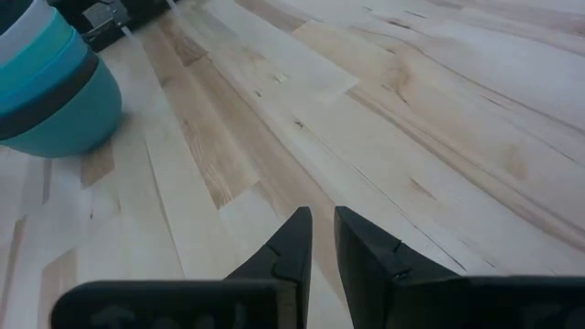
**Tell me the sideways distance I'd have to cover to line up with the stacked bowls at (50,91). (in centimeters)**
Left: 25.8 cm

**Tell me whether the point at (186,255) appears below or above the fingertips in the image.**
Below

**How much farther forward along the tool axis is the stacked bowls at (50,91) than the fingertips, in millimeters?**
210 mm

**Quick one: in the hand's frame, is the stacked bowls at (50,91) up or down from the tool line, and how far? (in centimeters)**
Up: 2.1 cm

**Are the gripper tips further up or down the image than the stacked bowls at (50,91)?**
Down

